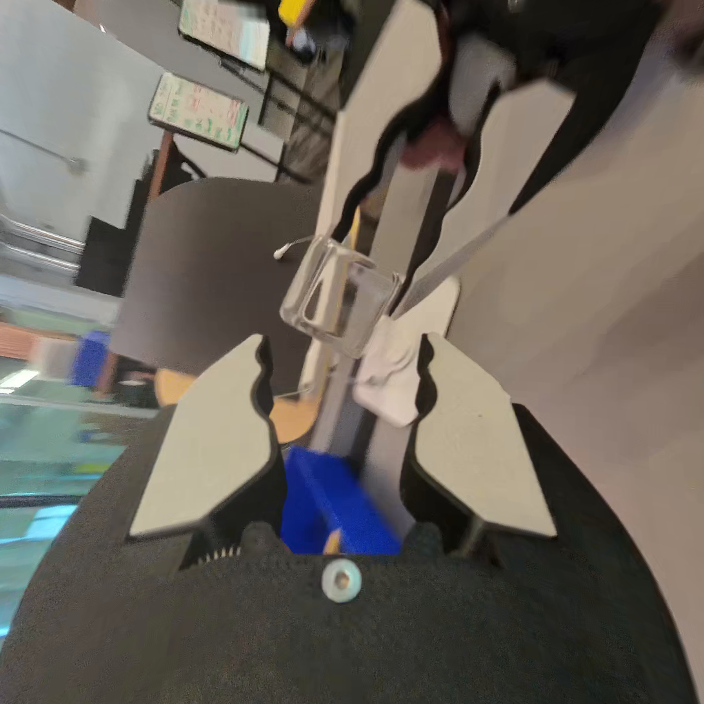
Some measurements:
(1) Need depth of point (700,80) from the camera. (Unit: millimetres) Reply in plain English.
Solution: The range from the camera to point (700,80) is 288 mm.
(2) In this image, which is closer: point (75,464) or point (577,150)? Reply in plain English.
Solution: Measured from the camera, the closer of point (75,464) and point (577,150) is point (577,150).
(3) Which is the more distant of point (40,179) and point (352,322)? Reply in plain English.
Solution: Of point (40,179) and point (352,322), the one sitting further away is point (40,179).
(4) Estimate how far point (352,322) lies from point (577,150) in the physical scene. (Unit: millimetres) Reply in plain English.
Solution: Point (577,150) and point (352,322) sit about 103 mm from each other.
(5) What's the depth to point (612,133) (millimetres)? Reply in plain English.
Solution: The range from the camera to point (612,133) is 336 mm.
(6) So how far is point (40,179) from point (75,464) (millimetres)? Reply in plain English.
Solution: A string stretched from point (40,179) to point (75,464) would measure 3662 mm.
